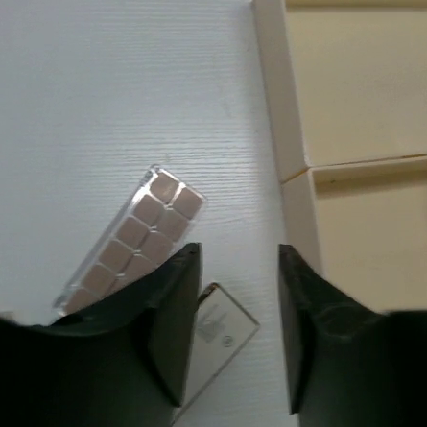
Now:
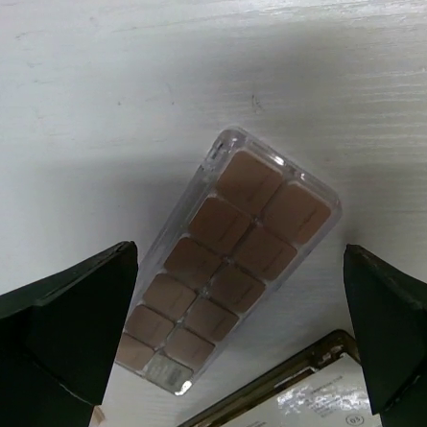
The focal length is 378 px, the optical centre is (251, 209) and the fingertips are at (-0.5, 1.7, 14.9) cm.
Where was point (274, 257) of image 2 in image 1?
[177, 226]
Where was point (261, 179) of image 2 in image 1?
[170, 185]
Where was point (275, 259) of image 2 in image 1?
[177, 227]
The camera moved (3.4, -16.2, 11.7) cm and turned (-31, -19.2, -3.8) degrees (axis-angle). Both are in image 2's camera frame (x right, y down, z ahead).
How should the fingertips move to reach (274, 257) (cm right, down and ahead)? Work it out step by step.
Match in image 1: (177, 226)
Lens distortion: small
With the camera's turn undone = (177, 226) rotated by (31, 19.2, 3.8) degrees = (314, 2)
Disparity in y = 2 - 257 = -255 px
Pixels from centre = 2 - 209 = -207 px
Depth = (focal length * move down - pixels from centre * move ahead) / disparity = (378 * (-16.2) - (-207) * 11.7) / (-255) = (-6123.6 - (-2421.9)) / (-255) = -3701.7 / (-255) = 14.5 cm
Right of the camera = (x - centre x) * depth / focal length = (274 - 251) * 14.5 / 378 = 0.9 cm
Down from the camera = (y - centre y) * depth / focal length = (257 - 209) * 14.5 / 378 = 1.8 cm
Offset = (right, down, depth) - fingertips = (0.9, 1.8, 14.5) - (-0.5, 1.7, 14.9) = (1.4, 0.1, -0.4) cm
Is that point where the fingertips would close? yes
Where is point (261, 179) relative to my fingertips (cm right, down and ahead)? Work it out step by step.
Match in image 1: (170, 185)
Lens distortion: small
With the camera's turn undone = (170, 185) rotated by (31, 19.2, 3.8) degrees = (308, -54)
Disparity in y = -54 - 179 = -233 px
Pixels from centre = -54 - 209 = -263 px
Depth = (focal length * move down - pixels from centre * move ahead) / disparity = (378 * (-16.2) - (-263) * 11.7) / (-233) = (-6123.6 - (-3077.1)) / (-233) = -3046.5 / (-233) = 13.1 cm
Right of the camera = (x - centre x) * depth / focal length = (261 - 251) * 13.1 / 378 = 0.3 cm
Down from the camera = (y - centre y) * depth / focal length = (179 - 209) * 13.1 / 378 = -1.0 cm
Offset = (right, down, depth) - fingertips = (0.3, -1.0, 13.1) - (-0.5, 1.7, 14.9) = (0.8, -2.7, -1.8) cm
Is that point where the fingertips would close? no
